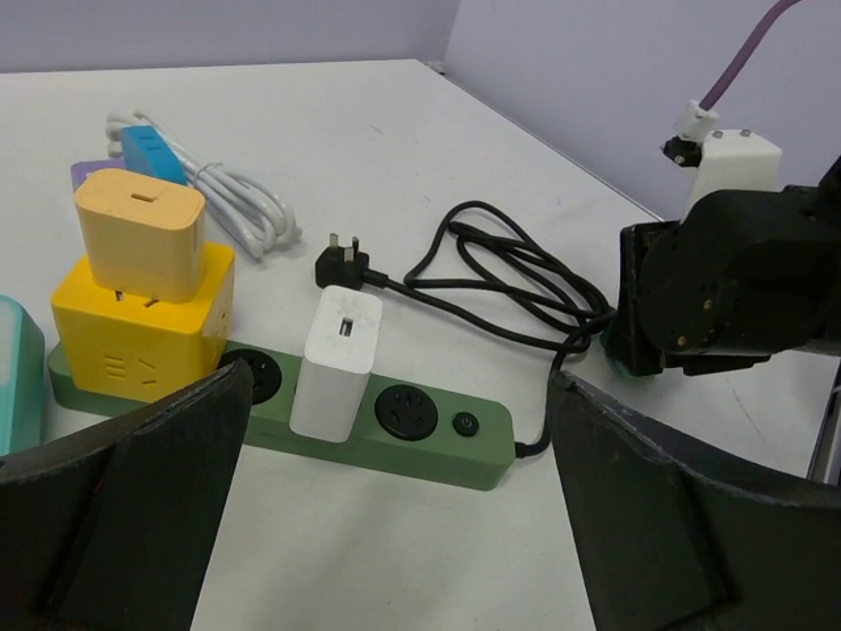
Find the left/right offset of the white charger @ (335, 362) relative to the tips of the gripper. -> 1.2 in left
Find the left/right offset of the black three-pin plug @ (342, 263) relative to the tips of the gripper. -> 2.0 in left
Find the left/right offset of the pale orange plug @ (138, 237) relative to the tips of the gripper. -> 4.0 in left
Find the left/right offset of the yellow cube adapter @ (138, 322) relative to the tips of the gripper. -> 4.3 in left
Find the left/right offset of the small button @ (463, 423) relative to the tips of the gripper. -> 1.2 in right
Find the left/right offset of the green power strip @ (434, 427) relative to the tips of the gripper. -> 0.5 in right
